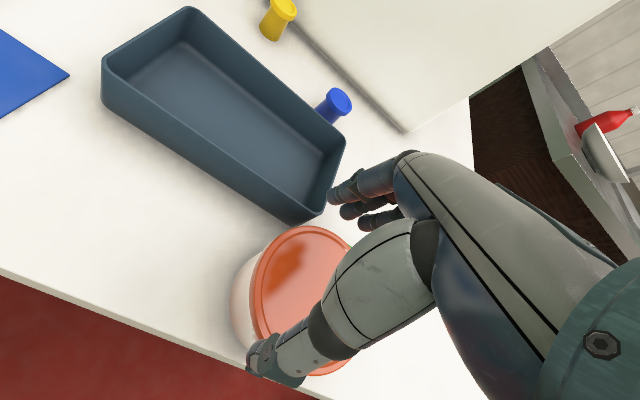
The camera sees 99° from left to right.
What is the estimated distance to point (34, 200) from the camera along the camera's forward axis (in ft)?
0.634

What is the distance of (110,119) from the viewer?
0.791 ft

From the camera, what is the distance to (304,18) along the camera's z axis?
0.433 meters

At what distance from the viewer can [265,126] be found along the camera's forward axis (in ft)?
1.120

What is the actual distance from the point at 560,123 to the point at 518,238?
57.64 inches

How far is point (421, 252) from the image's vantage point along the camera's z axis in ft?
0.254

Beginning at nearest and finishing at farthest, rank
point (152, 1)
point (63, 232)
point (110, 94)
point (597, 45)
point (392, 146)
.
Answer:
1. point (63, 232)
2. point (110, 94)
3. point (152, 1)
4. point (392, 146)
5. point (597, 45)

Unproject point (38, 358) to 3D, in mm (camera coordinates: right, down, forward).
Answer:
(-744, 419, 732)

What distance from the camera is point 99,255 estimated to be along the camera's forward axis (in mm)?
204

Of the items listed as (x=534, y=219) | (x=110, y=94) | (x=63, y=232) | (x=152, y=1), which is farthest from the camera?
(x=152, y=1)

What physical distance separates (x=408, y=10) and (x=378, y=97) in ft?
0.457

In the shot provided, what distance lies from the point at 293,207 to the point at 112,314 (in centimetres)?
16.8

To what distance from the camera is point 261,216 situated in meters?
0.297

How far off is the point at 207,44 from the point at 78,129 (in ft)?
0.518

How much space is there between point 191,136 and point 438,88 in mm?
401

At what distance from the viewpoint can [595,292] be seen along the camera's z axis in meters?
0.046

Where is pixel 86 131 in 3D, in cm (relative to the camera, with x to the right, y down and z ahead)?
(-19.2, -5.6, 22.7)

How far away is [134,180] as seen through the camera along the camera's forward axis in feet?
0.773

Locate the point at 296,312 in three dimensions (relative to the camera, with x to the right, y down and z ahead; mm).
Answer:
(-18, 84, 207)

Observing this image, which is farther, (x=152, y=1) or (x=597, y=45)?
(x=597, y=45)

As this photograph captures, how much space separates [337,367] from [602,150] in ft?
5.036

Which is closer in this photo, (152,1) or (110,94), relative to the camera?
(110,94)
